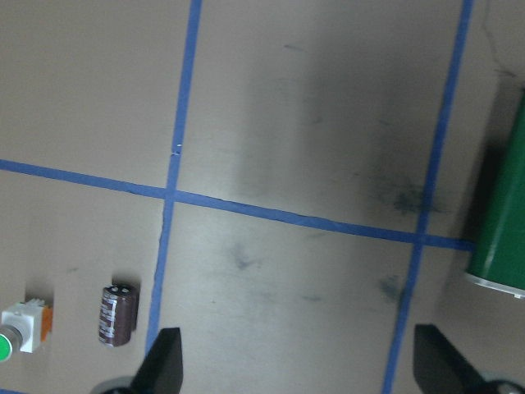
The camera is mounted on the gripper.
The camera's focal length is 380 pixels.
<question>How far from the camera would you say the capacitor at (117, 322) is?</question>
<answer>About 353 millimeters.</answer>
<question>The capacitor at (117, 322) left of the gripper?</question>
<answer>Yes.</answer>
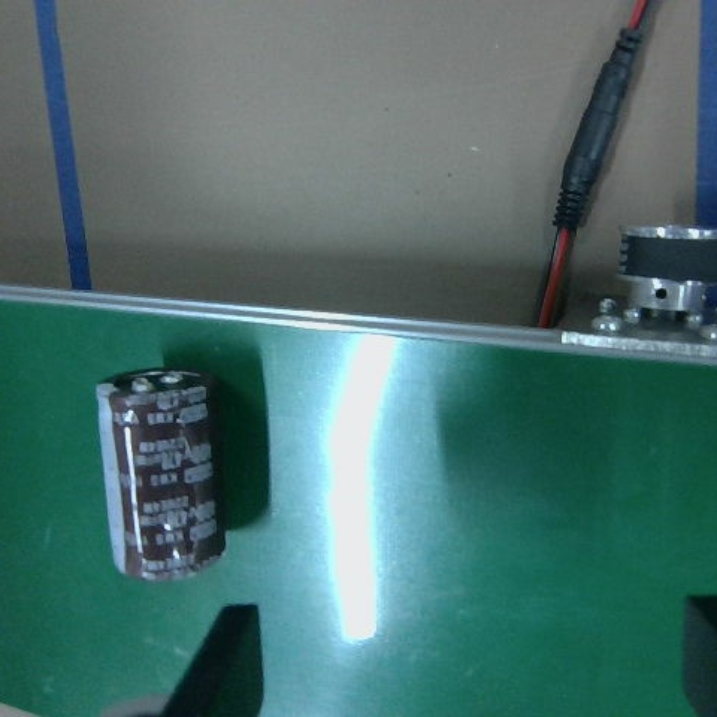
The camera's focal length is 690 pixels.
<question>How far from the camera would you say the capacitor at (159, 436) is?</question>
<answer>About 182 millimeters.</answer>
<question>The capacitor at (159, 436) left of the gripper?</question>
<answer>Yes.</answer>
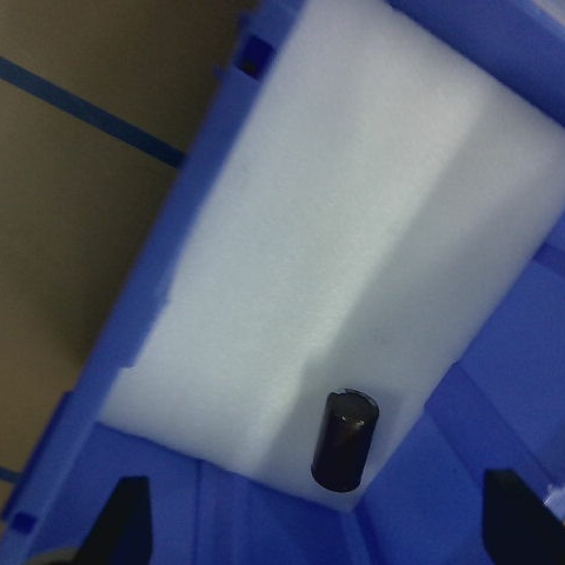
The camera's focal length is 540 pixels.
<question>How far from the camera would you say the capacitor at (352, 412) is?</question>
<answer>About 340 millimeters.</answer>
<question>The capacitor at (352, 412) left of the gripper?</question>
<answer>No.</answer>
